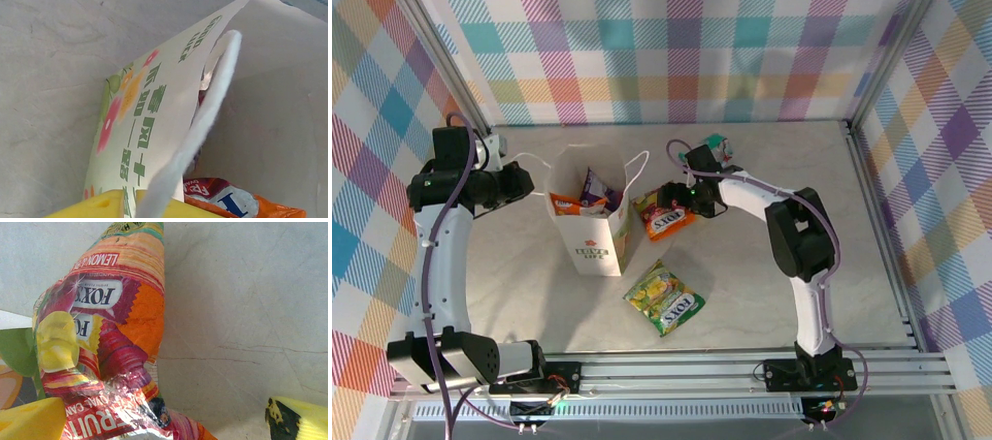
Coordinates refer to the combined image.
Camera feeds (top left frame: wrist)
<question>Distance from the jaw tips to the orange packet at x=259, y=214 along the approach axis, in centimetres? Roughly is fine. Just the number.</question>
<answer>7</answer>
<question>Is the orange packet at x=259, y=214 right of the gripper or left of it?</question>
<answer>right</answer>
